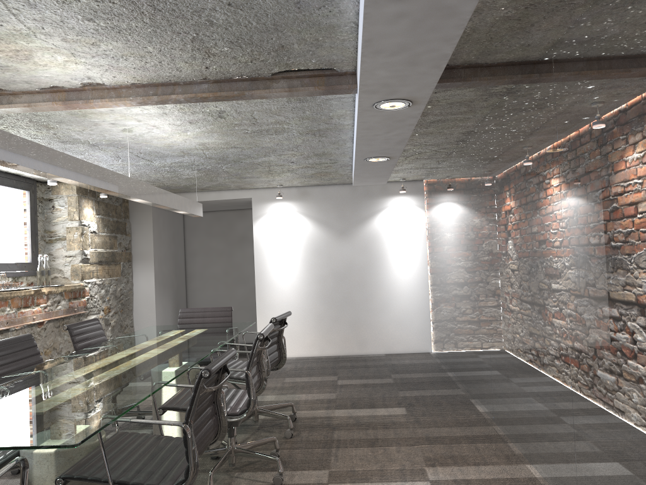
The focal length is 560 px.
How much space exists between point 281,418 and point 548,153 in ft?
8.07

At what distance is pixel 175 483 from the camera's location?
6.64 feet

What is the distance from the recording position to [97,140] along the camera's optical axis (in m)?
4.06

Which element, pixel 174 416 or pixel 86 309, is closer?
pixel 174 416

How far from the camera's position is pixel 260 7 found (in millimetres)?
2054

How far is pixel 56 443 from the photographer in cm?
165

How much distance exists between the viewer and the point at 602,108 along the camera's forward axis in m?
2.11

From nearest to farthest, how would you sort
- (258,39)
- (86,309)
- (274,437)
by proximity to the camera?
1. (258,39)
2. (274,437)
3. (86,309)

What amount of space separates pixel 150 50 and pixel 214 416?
162cm

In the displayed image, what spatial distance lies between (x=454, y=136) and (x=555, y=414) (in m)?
2.43

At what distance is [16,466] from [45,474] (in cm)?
109

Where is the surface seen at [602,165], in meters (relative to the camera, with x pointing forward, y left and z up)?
(2.13, -1.07, 0.29)

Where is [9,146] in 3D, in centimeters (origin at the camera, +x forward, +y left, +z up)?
(208, 117, 36)

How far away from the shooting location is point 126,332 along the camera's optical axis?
22.6 ft

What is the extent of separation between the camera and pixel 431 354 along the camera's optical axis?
6.80 meters

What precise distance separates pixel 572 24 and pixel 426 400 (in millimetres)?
3229

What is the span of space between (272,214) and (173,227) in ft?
5.84

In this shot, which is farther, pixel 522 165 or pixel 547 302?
pixel 522 165

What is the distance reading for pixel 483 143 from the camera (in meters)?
3.93

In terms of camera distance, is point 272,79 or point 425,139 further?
point 425,139

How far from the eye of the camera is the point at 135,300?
715 cm

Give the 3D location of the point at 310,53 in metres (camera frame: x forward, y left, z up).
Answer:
(2.54, 0.06, 0.86)

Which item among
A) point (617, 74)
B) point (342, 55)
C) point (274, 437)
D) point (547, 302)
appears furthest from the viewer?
point (274, 437)
